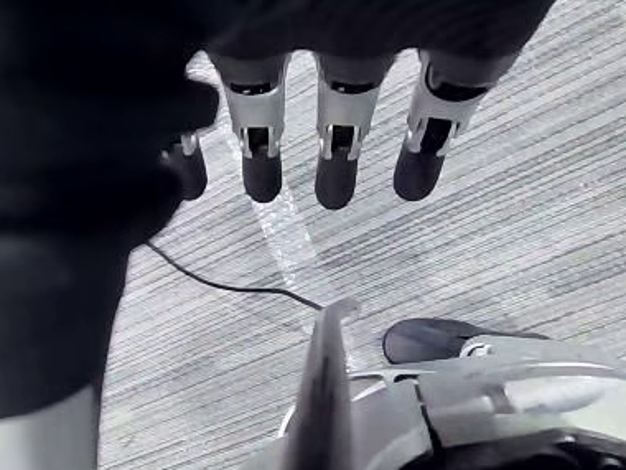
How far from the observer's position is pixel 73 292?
54mm

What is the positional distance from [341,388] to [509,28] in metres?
0.07

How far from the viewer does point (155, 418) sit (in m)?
0.65

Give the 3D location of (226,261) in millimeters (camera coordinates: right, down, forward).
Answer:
(-116, 35, 653)

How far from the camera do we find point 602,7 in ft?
1.99

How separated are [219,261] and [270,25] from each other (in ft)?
1.91

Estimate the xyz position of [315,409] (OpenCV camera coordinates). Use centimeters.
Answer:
(0.0, 3.4, 9.4)

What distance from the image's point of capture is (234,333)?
639mm

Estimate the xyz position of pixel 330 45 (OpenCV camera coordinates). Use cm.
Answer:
(0.3, -3.4, 9.5)

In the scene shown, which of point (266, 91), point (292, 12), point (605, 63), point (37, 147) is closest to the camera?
point (37, 147)

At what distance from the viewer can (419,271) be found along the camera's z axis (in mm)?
606

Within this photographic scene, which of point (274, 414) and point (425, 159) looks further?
point (274, 414)

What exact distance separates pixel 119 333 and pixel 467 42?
0.67 m

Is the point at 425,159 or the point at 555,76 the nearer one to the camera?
the point at 425,159

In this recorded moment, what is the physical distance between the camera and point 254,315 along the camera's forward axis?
63.6 centimetres

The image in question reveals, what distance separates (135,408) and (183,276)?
199mm

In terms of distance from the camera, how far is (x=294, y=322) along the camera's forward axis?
62.6cm

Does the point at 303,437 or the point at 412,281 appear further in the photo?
the point at 412,281

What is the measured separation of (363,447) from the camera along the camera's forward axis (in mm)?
134

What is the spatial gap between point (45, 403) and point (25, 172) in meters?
0.03

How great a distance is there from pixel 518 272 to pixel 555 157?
13.3cm

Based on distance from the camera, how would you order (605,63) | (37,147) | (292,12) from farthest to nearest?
1. (605,63)
2. (292,12)
3. (37,147)

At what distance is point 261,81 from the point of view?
0.13 m
